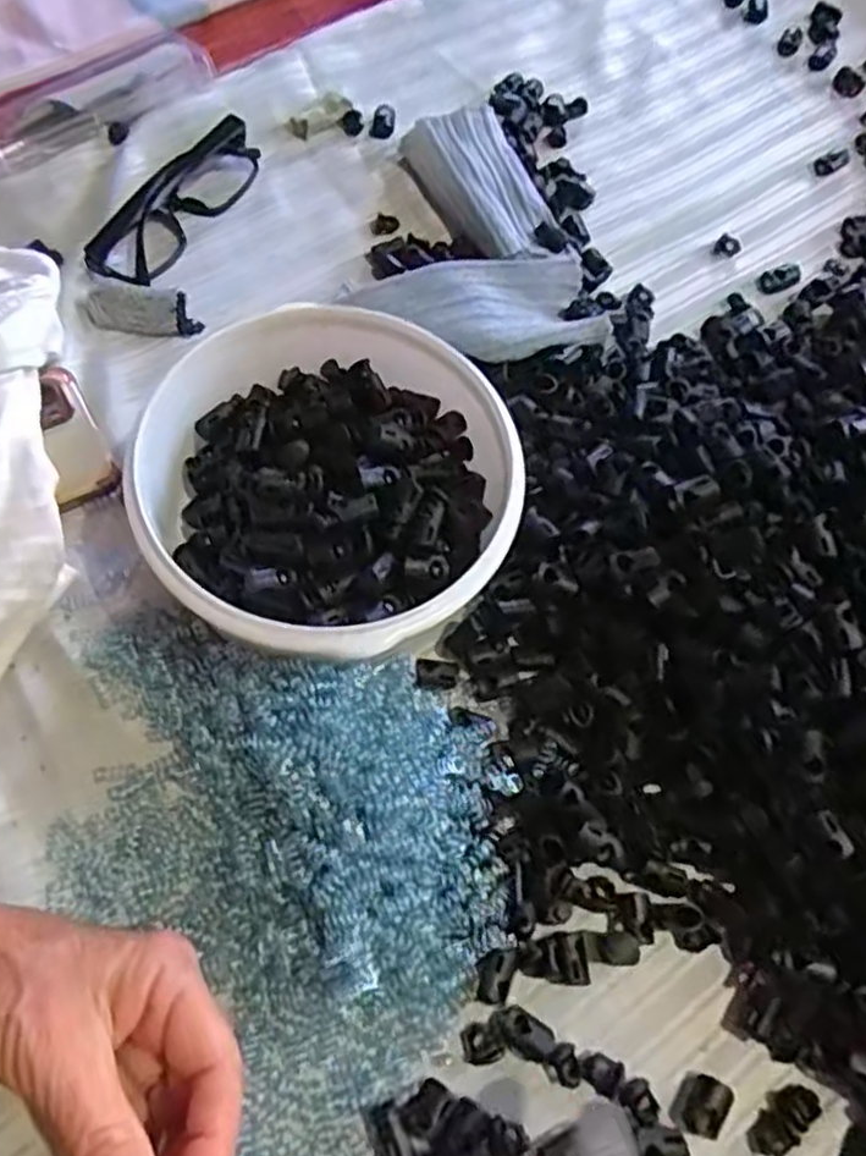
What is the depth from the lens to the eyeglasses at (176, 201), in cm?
51.0
